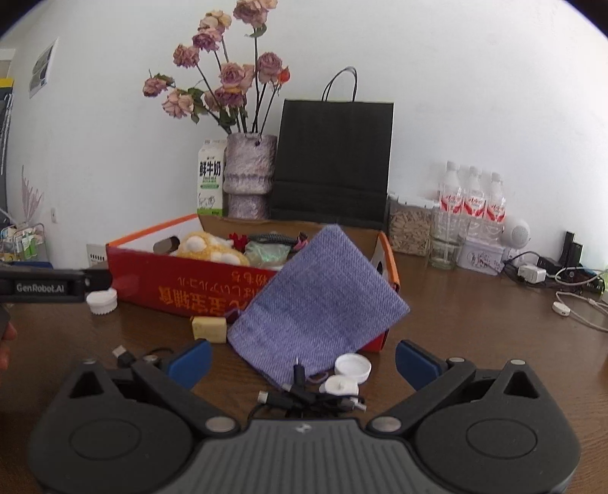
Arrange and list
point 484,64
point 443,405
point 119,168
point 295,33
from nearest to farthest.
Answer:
point 443,405
point 484,64
point 295,33
point 119,168

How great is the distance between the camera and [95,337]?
233 mm

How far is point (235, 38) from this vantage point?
24.16 inches

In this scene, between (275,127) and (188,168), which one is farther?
(188,168)

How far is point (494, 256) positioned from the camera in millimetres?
516

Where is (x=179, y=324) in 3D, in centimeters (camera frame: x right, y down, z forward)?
(-13.4, 5.3, 27.9)

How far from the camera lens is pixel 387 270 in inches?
11.61

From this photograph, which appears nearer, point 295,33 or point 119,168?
point 295,33

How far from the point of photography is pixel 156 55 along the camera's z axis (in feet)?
2.23

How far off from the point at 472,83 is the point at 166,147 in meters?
0.94

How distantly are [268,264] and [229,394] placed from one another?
8.50 inches

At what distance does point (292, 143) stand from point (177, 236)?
342 millimetres

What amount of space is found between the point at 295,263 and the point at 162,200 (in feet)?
2.71

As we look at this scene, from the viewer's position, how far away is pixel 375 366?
24.3cm

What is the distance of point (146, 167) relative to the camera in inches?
32.93

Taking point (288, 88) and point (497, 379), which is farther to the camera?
point (288, 88)

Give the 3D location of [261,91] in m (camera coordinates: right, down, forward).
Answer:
(-0.098, -0.414, 0.536)

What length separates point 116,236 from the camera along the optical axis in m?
0.98

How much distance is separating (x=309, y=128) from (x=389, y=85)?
0.25m

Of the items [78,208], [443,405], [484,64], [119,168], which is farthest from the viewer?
[78,208]

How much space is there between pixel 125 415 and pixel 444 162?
2.465ft

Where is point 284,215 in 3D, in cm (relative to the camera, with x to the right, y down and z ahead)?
(-4.8, -13.6, 64.5)

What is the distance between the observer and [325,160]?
588 millimetres
